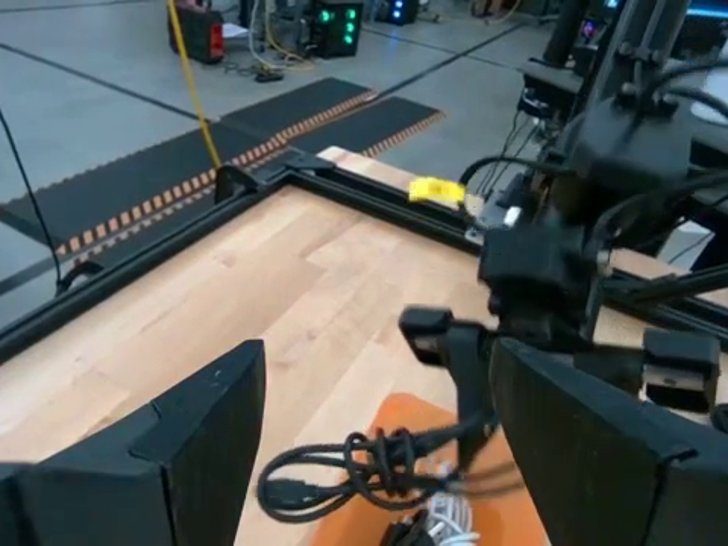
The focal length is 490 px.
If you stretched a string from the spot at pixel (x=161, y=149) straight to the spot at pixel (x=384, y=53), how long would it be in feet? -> Somewhere around 9.4 ft.
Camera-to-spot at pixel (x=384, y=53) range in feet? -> Close to 15.3 ft.
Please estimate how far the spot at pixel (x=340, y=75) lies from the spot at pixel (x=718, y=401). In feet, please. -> That's roughly 12.7 ft.
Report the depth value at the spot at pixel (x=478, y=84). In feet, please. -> Its depth is about 14.1 ft.
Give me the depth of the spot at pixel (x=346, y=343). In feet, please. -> The depth is 1.6 ft.
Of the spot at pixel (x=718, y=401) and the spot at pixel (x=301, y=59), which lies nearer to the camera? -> I'd say the spot at pixel (x=718, y=401).
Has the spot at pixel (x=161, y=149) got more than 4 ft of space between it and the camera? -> Yes
